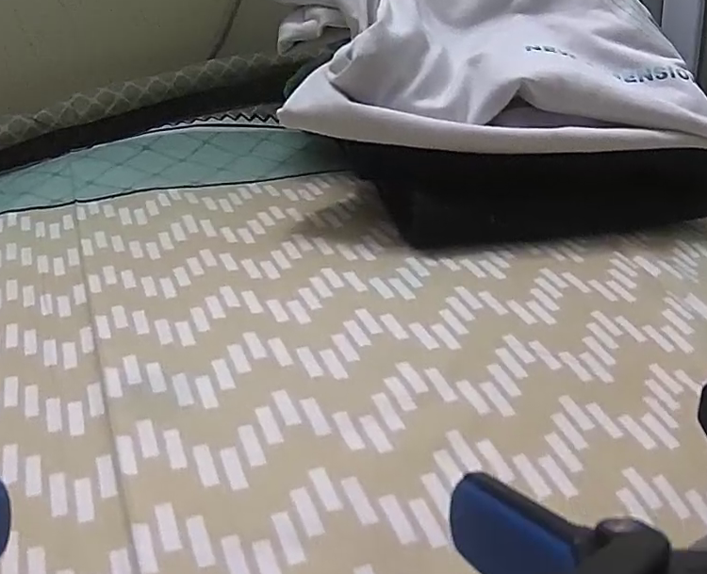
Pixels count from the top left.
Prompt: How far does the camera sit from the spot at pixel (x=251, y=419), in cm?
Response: ~21.5 centimetres

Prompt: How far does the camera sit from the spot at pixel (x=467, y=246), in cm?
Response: ~31.7 centimetres

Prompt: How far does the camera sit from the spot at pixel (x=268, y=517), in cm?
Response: ~18.1 centimetres

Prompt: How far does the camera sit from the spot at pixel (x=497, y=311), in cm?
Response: ~27.3 centimetres

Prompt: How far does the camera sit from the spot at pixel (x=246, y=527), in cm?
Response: ~17.8 centimetres

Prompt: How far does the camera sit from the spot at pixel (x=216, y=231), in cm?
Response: ~32.0 centimetres

